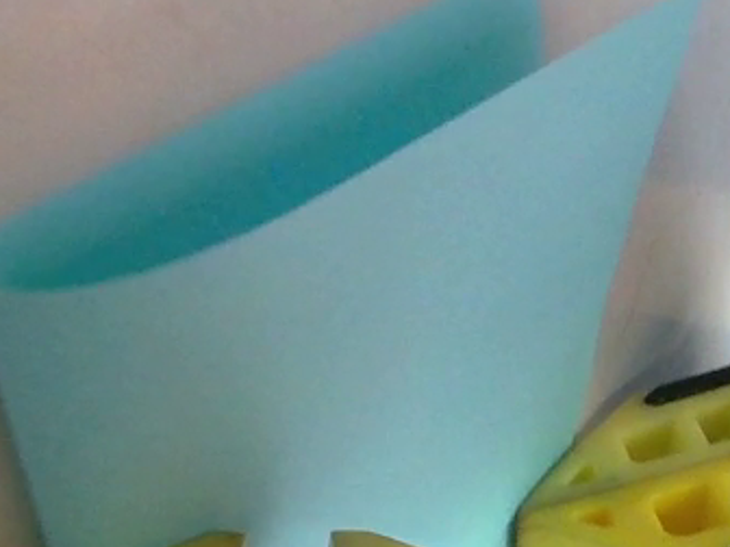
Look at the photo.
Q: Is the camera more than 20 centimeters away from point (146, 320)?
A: no
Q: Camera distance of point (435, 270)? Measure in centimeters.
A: about 11.9 centimeters
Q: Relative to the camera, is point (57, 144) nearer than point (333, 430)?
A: yes
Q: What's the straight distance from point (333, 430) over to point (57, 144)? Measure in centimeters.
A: about 5.4 centimeters
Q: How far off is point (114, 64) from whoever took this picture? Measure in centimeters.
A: about 7.5 centimeters
